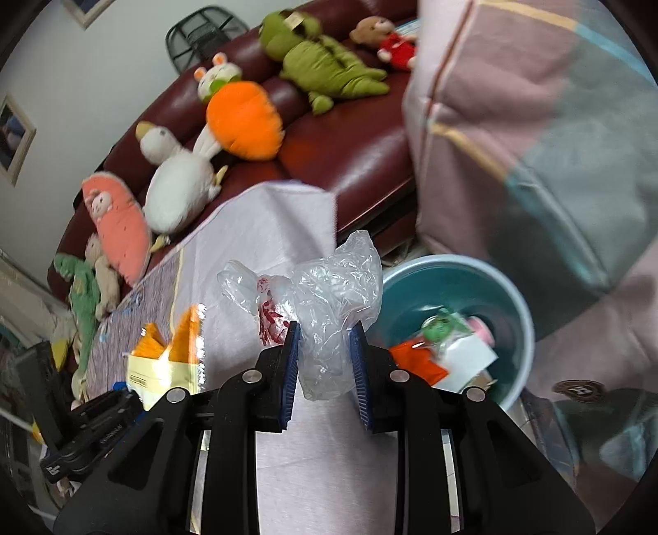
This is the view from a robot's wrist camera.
**what's the real distance pixel x=265, y=473 to pixel x=408, y=275
A: 16.5 cm
B: 30.4 cm**
B

**When you look at this picture and think about how far things are from the camera, which would you say is nearer, pixel x=308, y=170 or pixel x=515, y=271?
A: pixel x=515, y=271
B: pixel x=308, y=170**
A

**How distant is pixel x=153, y=347 from pixel x=201, y=134?
A: 41.2 cm
B: 88.2 cm
C: 128.9 cm
D: 60.3 cm**
B

**Depth of pixel x=408, y=275 from the viewer?
A: 32.8 cm
B: 89.9 cm
C: 54.3 cm
D: 148.9 cm**
A

